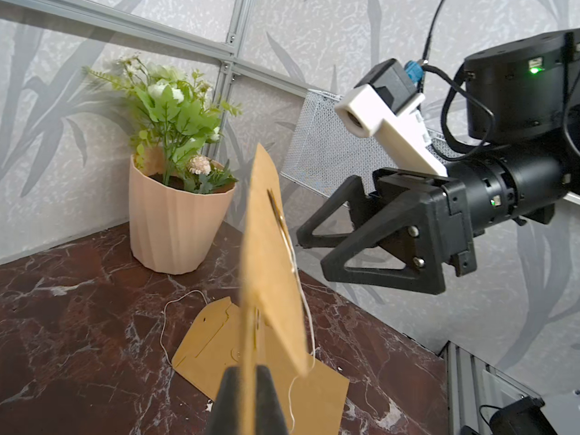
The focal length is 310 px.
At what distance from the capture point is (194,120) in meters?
0.519

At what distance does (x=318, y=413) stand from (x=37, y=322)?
1.388 ft

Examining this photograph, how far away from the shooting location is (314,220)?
29.2 cm

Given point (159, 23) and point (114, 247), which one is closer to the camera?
point (159, 23)

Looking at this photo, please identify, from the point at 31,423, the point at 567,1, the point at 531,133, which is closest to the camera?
the point at 531,133

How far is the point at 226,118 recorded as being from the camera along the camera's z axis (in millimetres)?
844

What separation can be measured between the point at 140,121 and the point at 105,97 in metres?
0.086

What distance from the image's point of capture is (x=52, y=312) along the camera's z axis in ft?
1.387

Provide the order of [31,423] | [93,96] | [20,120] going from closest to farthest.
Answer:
[31,423] < [20,120] < [93,96]

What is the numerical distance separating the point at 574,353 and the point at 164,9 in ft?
3.273

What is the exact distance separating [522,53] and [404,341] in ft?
1.914

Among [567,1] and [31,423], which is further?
[567,1]

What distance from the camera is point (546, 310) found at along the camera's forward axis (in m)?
0.672

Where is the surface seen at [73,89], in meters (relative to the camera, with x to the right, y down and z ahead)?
(-0.373, -0.206, 0.479)

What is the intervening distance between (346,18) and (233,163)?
0.428 meters

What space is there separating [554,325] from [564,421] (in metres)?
0.336

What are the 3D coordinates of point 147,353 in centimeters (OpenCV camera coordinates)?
(-21.0, 18.6, 43.6)

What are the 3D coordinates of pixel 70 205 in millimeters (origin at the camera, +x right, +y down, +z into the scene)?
(-439, -21, 565)

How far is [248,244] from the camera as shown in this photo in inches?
3.43

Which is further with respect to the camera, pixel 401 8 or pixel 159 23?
pixel 401 8

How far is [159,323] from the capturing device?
487 mm

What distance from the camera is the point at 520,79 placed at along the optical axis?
0.771ft

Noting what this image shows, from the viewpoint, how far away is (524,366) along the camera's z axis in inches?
27.99
